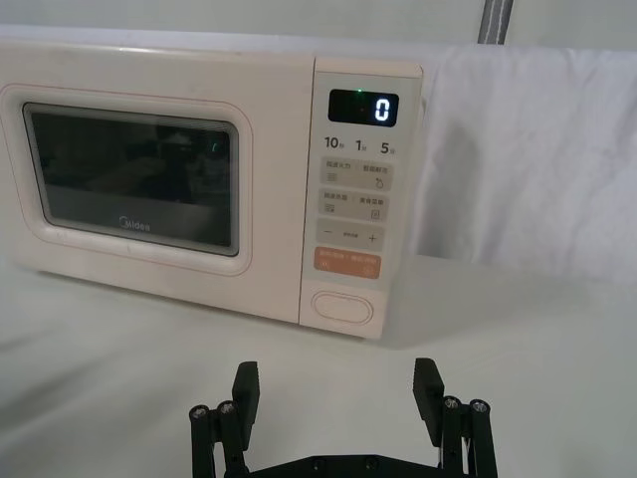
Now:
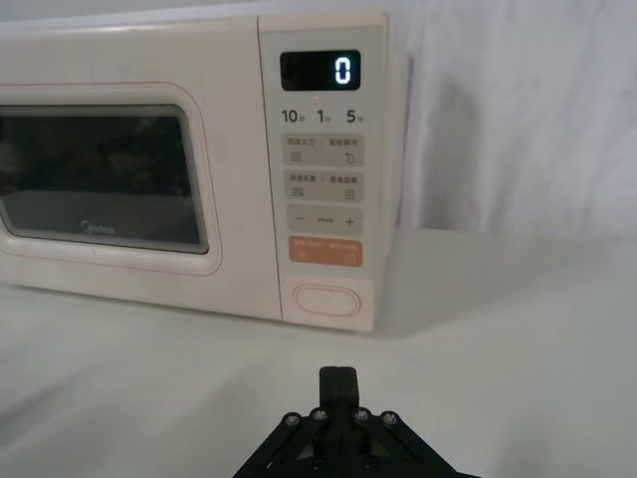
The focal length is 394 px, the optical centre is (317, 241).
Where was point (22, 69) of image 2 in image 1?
[96, 77]
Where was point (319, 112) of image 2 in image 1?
[358, 141]
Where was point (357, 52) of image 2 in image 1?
[396, 96]
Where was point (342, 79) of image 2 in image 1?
[381, 116]
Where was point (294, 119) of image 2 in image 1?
[334, 146]
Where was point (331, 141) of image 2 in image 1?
[365, 167]
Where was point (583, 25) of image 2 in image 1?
[574, 90]
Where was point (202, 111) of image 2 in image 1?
[253, 130]
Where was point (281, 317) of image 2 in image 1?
[297, 319]
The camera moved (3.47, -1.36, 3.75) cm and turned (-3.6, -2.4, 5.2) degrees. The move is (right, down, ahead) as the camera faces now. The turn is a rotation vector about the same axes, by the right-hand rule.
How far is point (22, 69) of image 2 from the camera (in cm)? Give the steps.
In image 1: (96, 77)
Lens distortion: small
With the camera's turn undone = (96, 77) rotated by (3.6, 2.4, -5.2) degrees = (97, 72)
Disparity in x = 97 − 22 = 75 px
Pixels from centre = 97 − 317 = -220 px
Depth = (focal length × move right − pixels from centre × move ahead) / disparity = (394 × 3.47 − (-220) × 3.75) / 75 = (1367.18 − (-825)) / 75 = 2192.18 / 75 = 29.2 cm
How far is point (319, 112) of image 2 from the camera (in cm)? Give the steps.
In image 1: (358, 141)
Lens distortion: small
With the camera's turn undone = (358, 141) rotated by (3.6, 2.4, -5.2) degrees = (365, 109)
Disparity in x = 365 − 319 = 46 px
Pixels from centre = 365 − 317 = 48 px
Depth = (focal length × move right − pixels from centre × move ahead) / disparity = (394 × 3.47 − 48 × 3.75) / 46 = (1367.18 − 180) / 46 = 1187.18 / 46 = 25.8 cm
